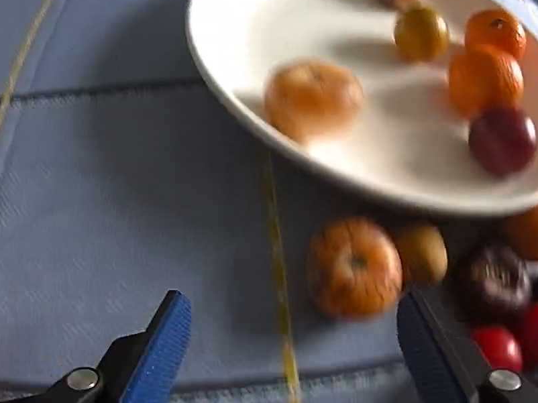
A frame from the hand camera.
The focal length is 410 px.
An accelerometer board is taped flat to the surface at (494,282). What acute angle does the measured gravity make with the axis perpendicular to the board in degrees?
2 deg

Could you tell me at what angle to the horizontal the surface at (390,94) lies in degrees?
1 deg

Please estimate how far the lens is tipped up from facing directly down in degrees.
31 deg

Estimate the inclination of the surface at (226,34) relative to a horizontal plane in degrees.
37 deg

